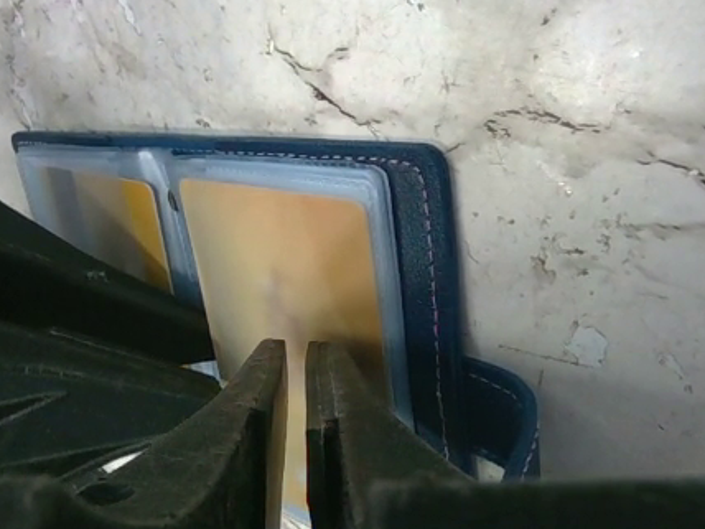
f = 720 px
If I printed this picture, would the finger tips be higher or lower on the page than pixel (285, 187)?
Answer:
The finger tips are lower in the picture.
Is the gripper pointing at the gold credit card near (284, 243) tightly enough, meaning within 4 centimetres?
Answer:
Yes
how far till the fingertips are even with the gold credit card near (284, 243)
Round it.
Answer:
Around 2 centimetres to go.
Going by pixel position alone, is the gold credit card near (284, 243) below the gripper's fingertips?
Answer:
No.
